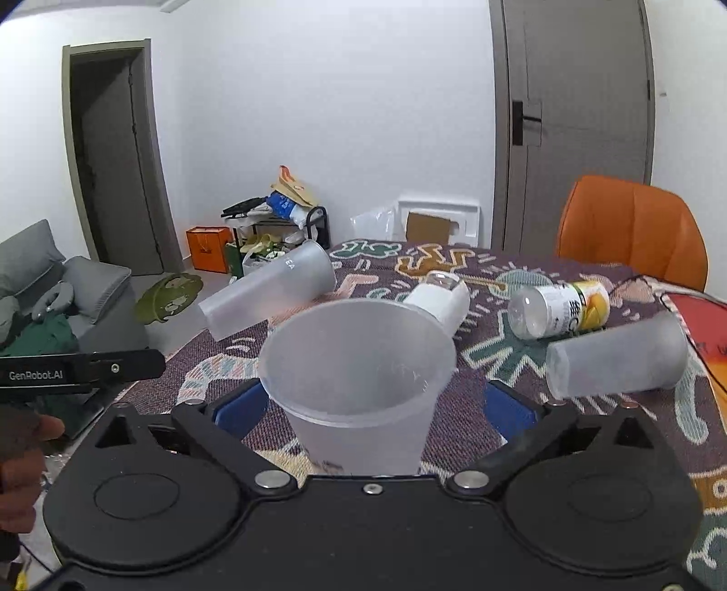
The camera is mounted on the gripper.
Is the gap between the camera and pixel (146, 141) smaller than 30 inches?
No.
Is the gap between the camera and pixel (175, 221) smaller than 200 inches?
Yes.
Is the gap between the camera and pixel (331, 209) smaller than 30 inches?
No.
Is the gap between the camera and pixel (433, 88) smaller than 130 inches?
Yes.
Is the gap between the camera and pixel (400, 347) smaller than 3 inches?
No.
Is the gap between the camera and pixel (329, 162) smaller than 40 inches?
No.
